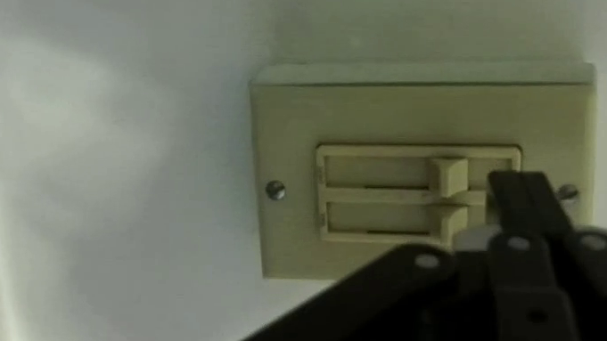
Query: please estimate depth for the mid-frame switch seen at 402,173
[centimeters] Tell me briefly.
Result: Close to 21.1 centimeters.
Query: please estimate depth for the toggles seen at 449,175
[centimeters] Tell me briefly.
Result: Close to 19.7 centimeters.
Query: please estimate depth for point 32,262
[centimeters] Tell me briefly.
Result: Close to 31.4 centimeters.
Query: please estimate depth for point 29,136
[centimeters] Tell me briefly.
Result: Close to 29.3 centimeters.
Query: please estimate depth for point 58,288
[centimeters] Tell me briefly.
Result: Close to 31.5 centimeters.
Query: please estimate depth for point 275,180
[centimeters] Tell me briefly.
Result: Close to 22.5 centimeters.
